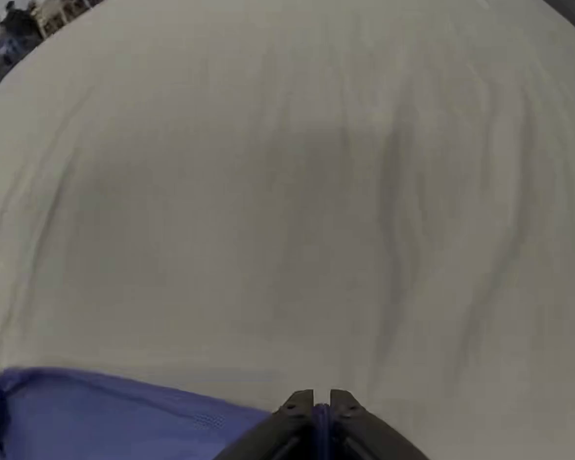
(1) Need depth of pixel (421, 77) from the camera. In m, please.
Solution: 0.206m
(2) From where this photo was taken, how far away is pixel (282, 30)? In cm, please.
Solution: 25.2cm
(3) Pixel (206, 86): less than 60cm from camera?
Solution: Yes
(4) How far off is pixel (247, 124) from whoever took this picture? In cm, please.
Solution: 22.9cm
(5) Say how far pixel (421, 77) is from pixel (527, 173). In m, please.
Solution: 0.124m
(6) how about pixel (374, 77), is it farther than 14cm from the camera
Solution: Yes
